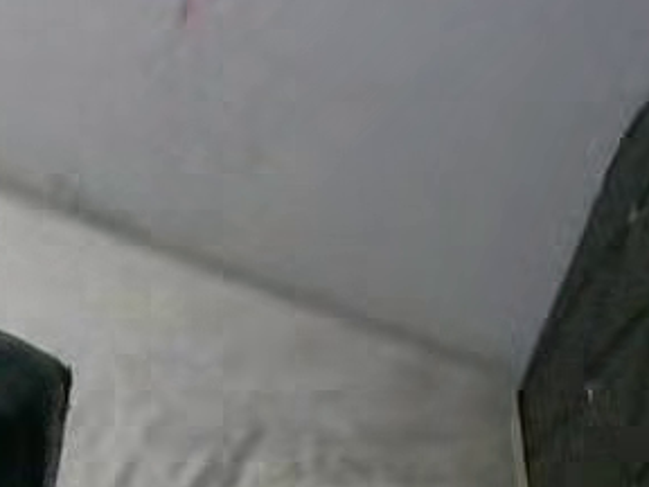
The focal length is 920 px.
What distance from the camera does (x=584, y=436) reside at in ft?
3.082

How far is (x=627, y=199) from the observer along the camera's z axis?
1.171 metres

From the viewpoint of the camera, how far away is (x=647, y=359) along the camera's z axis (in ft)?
2.767

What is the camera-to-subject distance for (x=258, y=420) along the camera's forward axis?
1.076 m

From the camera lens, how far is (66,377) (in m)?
0.098
